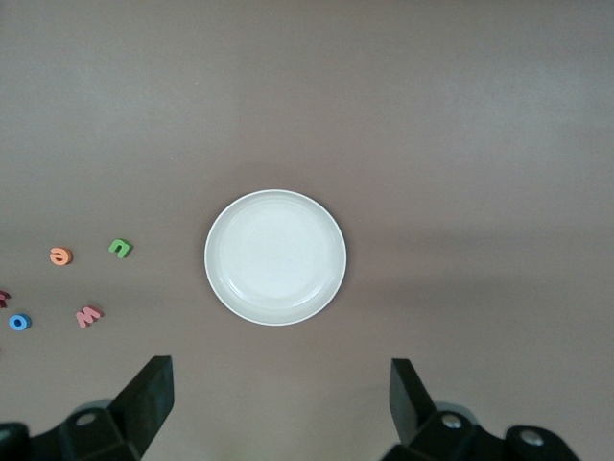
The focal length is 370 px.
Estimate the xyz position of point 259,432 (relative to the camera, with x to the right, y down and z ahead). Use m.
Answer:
(-0.082, 0.329, 0.605)

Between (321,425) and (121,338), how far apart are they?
34.7cm

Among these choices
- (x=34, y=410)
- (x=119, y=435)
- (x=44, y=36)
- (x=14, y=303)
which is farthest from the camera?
(x=34, y=410)

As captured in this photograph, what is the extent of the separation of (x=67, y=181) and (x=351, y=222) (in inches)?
15.88

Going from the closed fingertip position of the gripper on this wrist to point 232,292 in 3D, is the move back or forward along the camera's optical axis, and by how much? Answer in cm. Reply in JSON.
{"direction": "forward", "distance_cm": 38.1}

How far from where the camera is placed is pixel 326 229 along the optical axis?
523 millimetres

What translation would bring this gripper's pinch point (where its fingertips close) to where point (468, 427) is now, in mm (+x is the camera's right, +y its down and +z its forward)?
(55, -6, -62)

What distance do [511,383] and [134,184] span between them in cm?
65.7

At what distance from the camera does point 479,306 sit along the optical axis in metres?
0.57

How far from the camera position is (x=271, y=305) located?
55.2 centimetres

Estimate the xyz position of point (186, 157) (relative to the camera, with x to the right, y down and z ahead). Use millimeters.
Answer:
(-170, -102, 513)

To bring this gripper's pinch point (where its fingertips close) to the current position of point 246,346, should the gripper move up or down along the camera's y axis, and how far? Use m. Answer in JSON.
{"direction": "down", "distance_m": 0.117}

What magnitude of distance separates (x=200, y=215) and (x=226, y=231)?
0.05 meters

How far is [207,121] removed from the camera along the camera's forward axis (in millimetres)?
503

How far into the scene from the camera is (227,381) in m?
0.58

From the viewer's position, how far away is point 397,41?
490mm

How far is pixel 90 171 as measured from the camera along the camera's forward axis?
51.2 cm

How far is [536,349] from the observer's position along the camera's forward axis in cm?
58.5

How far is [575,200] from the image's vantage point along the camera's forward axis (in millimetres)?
540

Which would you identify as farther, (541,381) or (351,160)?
(541,381)

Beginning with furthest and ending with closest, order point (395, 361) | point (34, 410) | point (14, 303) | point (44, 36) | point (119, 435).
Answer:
point (34, 410), point (14, 303), point (44, 36), point (395, 361), point (119, 435)

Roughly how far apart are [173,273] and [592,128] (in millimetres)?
636

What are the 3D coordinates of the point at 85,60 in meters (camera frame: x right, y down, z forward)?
(-0.294, -0.226, 0.483)

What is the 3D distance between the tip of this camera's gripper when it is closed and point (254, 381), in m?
0.46

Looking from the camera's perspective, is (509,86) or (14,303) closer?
(509,86)

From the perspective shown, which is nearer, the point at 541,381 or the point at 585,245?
the point at 585,245

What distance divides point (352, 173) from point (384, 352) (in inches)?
11.15
